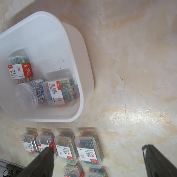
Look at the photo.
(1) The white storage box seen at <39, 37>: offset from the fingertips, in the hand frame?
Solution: Shift 12.7 centimeters left, 6.2 centimeters up and 21.4 centimeters forward.
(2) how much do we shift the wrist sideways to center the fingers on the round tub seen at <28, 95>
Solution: Should be 14.7 centimeters left.
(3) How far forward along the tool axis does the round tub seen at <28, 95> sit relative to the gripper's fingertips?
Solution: 15.7 centimeters forward.
